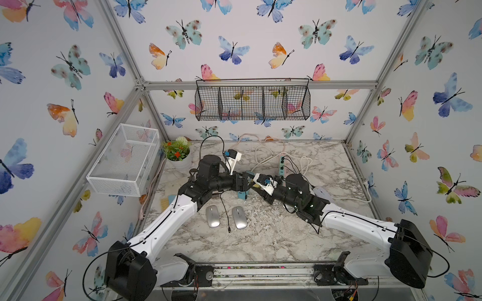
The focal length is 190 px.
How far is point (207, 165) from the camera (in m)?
0.57
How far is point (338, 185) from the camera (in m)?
1.03
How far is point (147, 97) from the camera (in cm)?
99.3
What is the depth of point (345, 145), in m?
1.25
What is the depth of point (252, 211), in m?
0.93
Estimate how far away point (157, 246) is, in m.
0.44
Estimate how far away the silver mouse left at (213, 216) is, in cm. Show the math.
Real span ≈ 10.7 cm
Opposite edges: (211, 205), (215, 227)
Apparent span = sqrt((215 - 211)^2 + (227 - 205)^2) = 22 px
Depth = focal length * real span / apparent span = 190 * 10.7 / 22 = 92.4 cm
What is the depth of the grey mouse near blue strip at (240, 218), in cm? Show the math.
Real span ≈ 11.0 cm
Opposite edges: (237, 206), (242, 229)
Apparent span = sqrt((242 - 237)^2 + (229 - 206)^2) = 24 px
Depth = focal length * real span / apparent span = 190 * 11.0 / 24 = 87.1 cm
